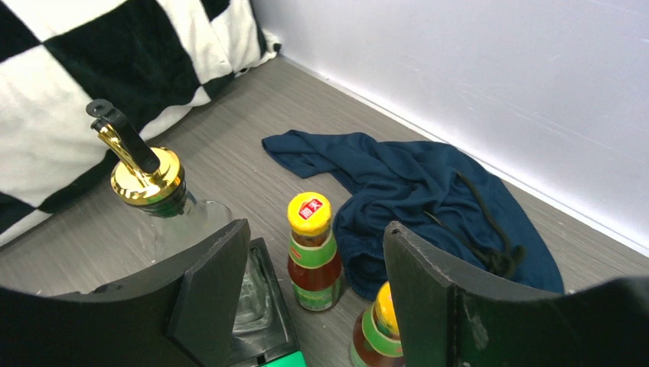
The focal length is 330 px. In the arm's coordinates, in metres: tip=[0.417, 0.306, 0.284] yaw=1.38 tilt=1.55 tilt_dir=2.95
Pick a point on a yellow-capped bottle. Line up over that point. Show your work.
Yellow-capped bottle: at (314, 258)
Where the gripper would land: (320, 357)
Gap right in the image ≈ -0.004 m
Gap up in the image ≈ 0.045 m
Image right, in the arm's axes = (cos(yaw), sin(yaw)) = (cos(1.38), sin(1.38)) = (0.190, 0.982)
Image up, in the arm's axes = (-sin(yaw), cos(yaw)) = (-0.982, 0.190)
Move = gap right · image right + gap up · image up = -0.004 · (0.190, 0.982) + 0.045 · (-0.982, 0.190) = (-0.045, 0.005) m
Goal = tip + move = (0.417, 0.306) + (-0.045, 0.005) = (0.372, 0.311) m
Distance to move = √((-0.045)² + 0.005²) = 0.045 m
Lined up already (within 0.02 m)? 0.045 ≥ 0.02, so no
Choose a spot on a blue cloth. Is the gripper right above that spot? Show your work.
Blue cloth: at (397, 175)
Where the gripper would land: (320, 357)
Gap right in the image ≈ 0.105 m
Gap up in the image ≈ 0.213 m
Image right, in the arm's axes = (cos(yaw), sin(yaw)) = (cos(1.38), sin(1.38)) = (0.190, 0.982)
Image up, in the arm's axes = (-sin(yaw), cos(yaw)) = (-0.982, 0.190)
Move = gap right · image right + gap up · image up = 0.105 · (0.190, 0.982) + 0.213 · (-0.982, 0.190) = (-0.189, 0.144) m
Goal = tip + move = (0.417, 0.306) + (-0.189, 0.144) = (0.228, 0.450) m
Distance to move = √((-0.189)² + 0.144²) = 0.238 m
Lined up (within 0.02 m)? 0.238 ≥ 0.02, so no
